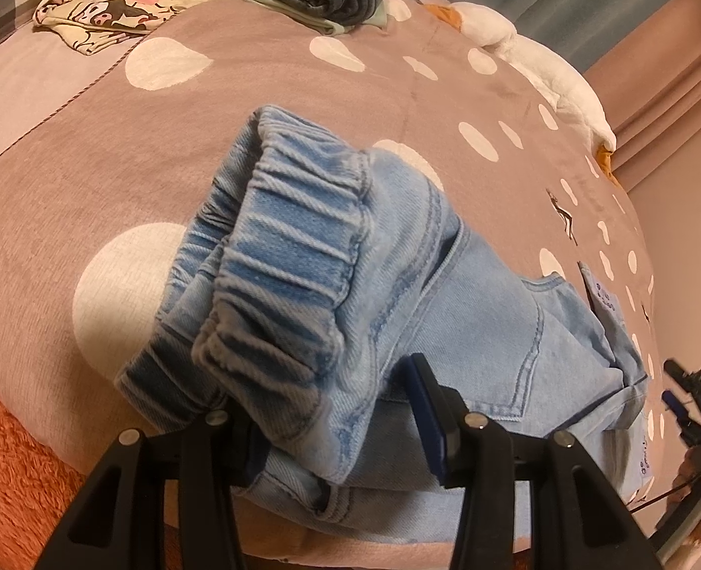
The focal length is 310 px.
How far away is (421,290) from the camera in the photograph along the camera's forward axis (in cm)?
11.5

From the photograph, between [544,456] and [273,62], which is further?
[273,62]

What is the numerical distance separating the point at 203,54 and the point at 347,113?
0.125 metres

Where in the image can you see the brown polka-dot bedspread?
[98,156]

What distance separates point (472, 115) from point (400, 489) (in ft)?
1.460

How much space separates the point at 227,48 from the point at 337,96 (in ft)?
0.341

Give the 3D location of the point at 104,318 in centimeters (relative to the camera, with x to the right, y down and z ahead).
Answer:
(-8.8, 1.2, 8.3)

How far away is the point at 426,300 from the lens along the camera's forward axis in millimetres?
119

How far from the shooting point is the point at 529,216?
29.5 cm

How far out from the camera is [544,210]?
339 mm

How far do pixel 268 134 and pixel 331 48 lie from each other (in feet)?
0.883

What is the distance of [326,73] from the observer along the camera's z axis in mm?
224

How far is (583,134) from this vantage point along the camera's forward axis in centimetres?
60.9

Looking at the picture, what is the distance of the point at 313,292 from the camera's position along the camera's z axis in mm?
78

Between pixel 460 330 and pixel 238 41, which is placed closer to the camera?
pixel 460 330

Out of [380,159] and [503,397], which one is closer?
[380,159]

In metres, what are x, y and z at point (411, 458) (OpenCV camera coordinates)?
(0.024, 0.068, 0.106)

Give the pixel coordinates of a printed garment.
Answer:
(98, 11)

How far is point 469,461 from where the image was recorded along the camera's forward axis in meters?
0.064
